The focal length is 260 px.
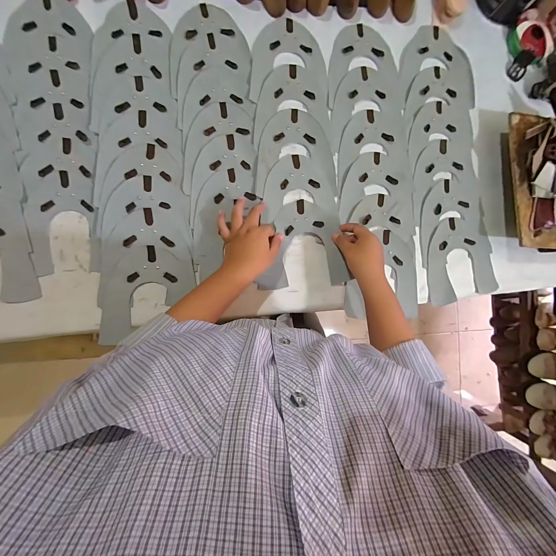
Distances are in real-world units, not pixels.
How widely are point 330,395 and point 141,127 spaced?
502 millimetres

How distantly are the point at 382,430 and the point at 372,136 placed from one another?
507mm

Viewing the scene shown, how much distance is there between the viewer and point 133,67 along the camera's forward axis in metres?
0.440

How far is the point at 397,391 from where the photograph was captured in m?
0.219

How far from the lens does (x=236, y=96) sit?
46.5 cm

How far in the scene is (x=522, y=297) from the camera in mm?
1010

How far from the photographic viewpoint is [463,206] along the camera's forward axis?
1.739 feet

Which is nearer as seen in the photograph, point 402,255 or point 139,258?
point 139,258

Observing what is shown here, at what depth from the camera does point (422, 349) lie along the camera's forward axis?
0.361m

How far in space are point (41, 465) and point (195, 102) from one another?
0.514m

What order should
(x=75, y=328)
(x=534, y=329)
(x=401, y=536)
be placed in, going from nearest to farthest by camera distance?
(x=401, y=536)
(x=75, y=328)
(x=534, y=329)

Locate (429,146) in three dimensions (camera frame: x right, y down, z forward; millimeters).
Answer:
(297, -259, 514)

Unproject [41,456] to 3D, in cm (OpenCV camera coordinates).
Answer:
(-13.0, 9.9, 14.4)

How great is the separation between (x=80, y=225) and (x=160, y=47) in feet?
1.090

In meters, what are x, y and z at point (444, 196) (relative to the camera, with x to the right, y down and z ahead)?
(0.333, -0.162, 0.522)

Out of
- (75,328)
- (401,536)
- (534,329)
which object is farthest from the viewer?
(534,329)

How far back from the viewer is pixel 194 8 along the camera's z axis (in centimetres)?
45.9

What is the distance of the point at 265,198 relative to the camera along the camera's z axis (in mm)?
466

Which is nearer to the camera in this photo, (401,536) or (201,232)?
(401,536)

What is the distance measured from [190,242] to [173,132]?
0.192m

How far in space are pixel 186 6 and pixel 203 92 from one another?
0.153 metres

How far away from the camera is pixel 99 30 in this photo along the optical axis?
0.433 m

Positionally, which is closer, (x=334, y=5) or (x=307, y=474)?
(x=307, y=474)
